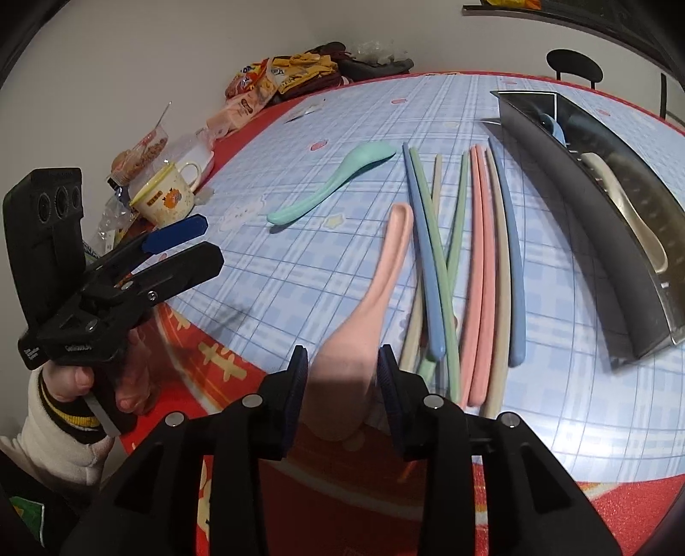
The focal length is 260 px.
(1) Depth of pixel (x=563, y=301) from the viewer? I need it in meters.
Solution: 0.106 meters.
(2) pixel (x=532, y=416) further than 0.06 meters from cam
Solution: Yes.
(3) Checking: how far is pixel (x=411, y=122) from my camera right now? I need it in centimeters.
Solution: 27.7 centimeters.
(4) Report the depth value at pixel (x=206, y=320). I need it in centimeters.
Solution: 20.1 centimeters.
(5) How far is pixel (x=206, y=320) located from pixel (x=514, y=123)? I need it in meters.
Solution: 0.340 meters.
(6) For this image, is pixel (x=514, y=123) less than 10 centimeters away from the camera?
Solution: No.
